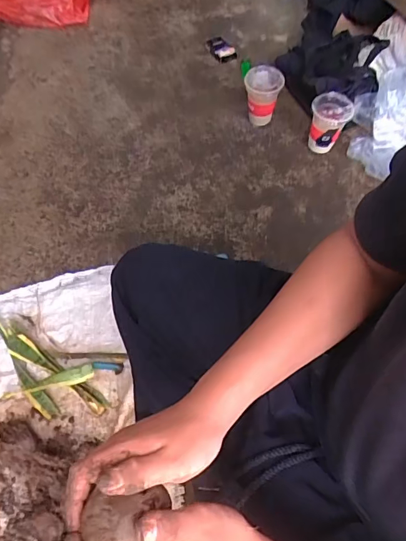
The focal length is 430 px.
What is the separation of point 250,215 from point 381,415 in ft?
2.228

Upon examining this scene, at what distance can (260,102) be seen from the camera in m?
1.096

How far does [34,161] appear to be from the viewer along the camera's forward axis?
1089mm

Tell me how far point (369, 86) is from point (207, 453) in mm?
1031

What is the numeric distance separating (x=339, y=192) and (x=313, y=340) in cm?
70.7

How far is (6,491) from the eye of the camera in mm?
676

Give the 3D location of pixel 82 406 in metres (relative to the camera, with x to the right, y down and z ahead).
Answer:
(-0.216, 0.245, 0.751)

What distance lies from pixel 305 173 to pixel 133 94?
0.525 metres

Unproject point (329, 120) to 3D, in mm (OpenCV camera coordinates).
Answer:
(291, -341, 1026)

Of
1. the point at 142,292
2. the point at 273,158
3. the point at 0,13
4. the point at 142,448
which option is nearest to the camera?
the point at 142,448

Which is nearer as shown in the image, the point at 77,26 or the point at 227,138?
the point at 227,138

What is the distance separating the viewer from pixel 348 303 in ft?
1.369

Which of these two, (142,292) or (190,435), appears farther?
(142,292)

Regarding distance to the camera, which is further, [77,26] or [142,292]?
[77,26]

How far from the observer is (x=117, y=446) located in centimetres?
32.5

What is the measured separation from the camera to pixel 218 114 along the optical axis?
1163mm

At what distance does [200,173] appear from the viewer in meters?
1.052

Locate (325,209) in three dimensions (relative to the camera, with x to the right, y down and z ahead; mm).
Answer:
(281, -137, 1006)

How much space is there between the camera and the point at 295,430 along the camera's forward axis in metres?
0.489

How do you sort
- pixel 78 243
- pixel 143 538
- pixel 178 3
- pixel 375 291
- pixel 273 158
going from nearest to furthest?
1. pixel 143 538
2. pixel 375 291
3. pixel 78 243
4. pixel 273 158
5. pixel 178 3

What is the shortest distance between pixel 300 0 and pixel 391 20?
1.460 feet

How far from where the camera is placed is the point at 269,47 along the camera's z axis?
1433mm

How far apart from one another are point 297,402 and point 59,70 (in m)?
1.215
